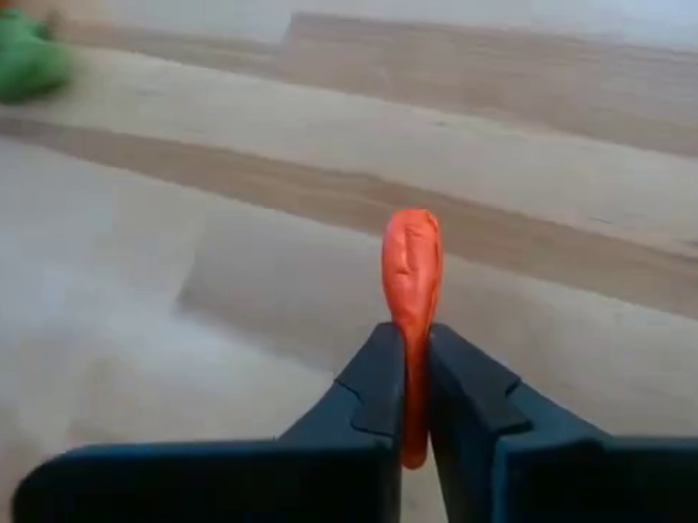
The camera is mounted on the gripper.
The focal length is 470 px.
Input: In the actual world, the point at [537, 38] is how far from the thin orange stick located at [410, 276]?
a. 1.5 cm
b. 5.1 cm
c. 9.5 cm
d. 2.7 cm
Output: c
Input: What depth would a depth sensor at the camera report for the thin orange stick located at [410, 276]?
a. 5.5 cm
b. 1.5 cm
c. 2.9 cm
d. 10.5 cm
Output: d
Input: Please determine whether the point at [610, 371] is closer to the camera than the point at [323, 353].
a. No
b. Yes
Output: b
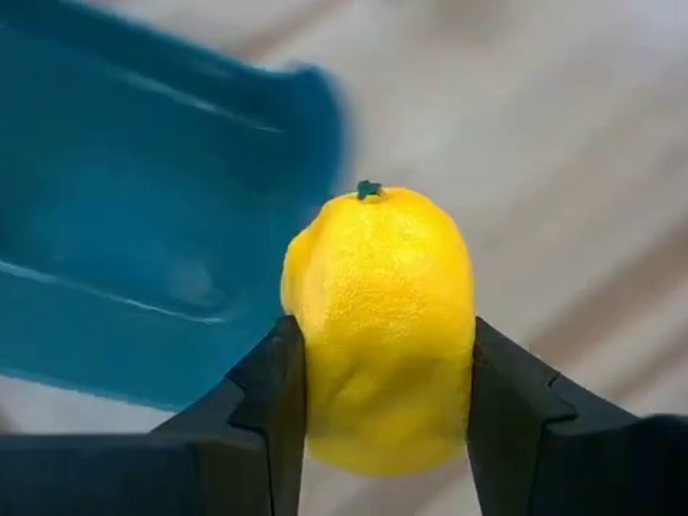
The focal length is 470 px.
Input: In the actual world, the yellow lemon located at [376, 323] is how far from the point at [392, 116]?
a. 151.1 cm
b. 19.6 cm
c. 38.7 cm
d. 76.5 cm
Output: b
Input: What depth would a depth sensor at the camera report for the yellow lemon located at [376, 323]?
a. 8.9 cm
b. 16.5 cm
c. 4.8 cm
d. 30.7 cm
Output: a
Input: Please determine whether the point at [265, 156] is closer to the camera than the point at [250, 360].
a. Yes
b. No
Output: b
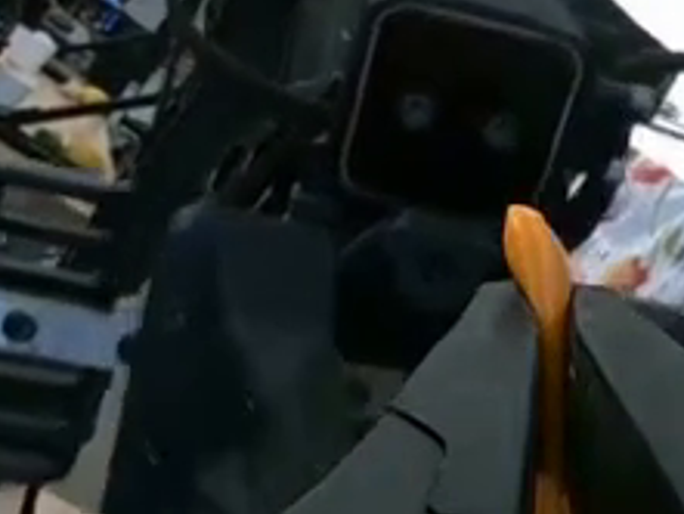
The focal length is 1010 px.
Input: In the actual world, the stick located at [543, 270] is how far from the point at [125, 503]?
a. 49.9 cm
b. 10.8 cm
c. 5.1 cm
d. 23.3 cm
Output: b
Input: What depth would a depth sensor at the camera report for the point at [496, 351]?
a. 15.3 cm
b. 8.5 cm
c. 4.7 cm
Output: b
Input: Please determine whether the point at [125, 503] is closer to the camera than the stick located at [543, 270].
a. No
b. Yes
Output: a
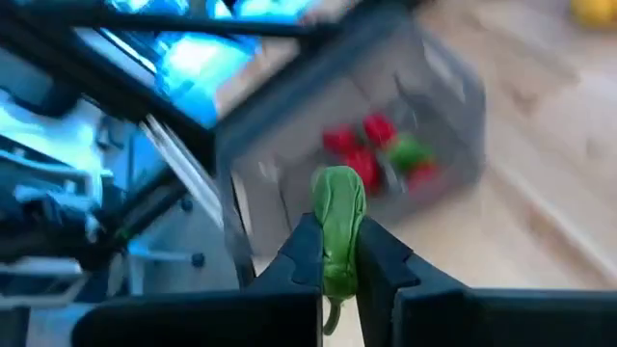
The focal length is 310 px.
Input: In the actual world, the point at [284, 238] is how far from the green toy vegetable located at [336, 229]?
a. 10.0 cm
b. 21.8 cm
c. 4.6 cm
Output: b
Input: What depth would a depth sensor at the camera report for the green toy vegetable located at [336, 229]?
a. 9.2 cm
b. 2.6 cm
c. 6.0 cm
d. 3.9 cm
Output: a
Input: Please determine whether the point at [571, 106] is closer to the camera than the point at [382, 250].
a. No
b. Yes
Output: a
